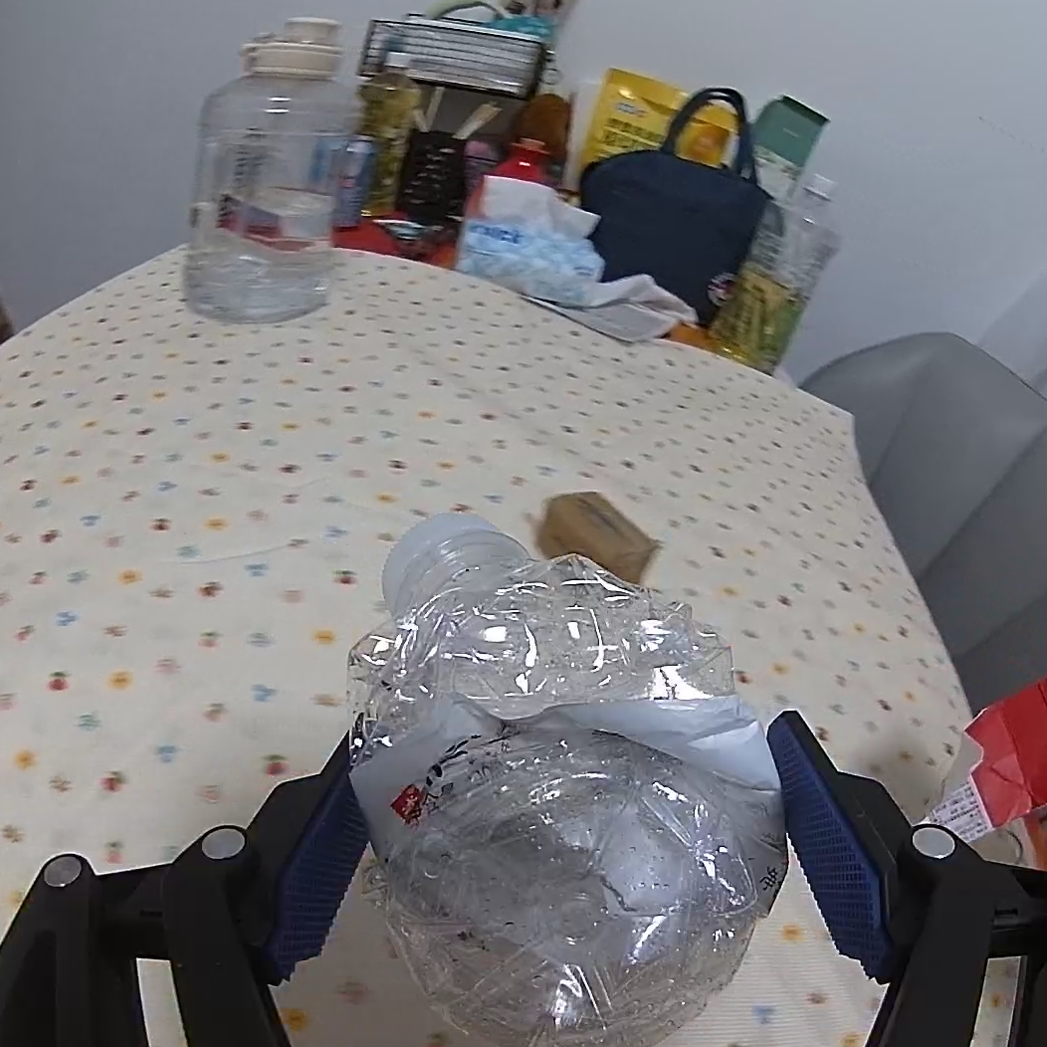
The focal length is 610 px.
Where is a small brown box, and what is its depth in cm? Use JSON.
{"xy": [578, 524], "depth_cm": 26.7}
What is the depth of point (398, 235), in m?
0.624
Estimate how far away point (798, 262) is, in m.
0.545
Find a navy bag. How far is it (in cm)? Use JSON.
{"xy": [678, 219], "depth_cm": 59.5}
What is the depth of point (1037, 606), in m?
0.492
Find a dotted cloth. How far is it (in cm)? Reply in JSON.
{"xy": [76, 614], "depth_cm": 17.4}
